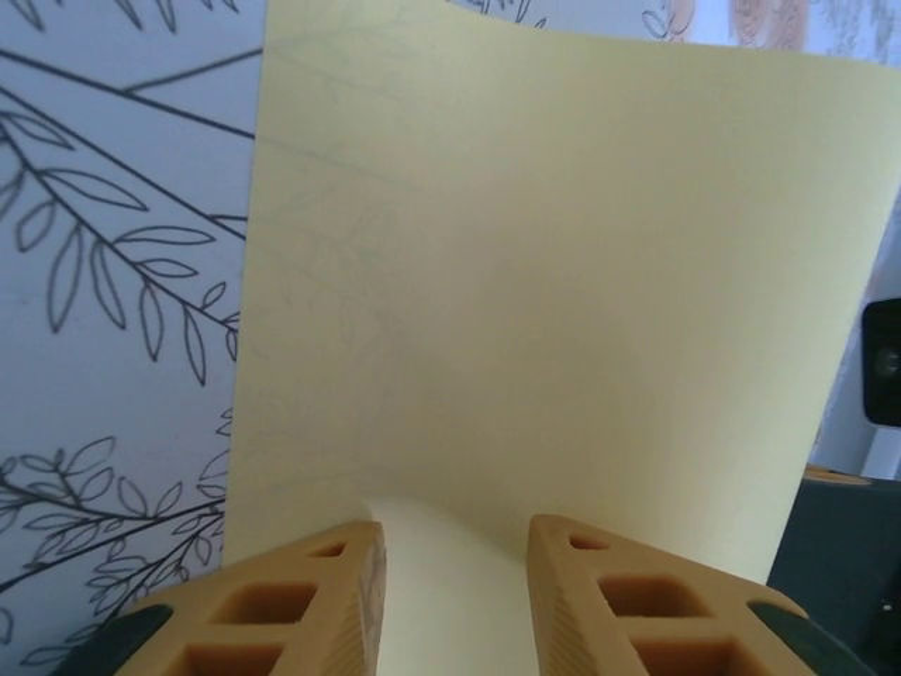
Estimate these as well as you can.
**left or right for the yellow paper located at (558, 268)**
right

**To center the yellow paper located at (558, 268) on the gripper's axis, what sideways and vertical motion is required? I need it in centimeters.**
right: 1.8 centimeters, then up: 4.0 centimeters

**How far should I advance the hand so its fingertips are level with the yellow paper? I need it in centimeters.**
~2.6 centimeters

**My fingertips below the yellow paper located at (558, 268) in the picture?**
yes

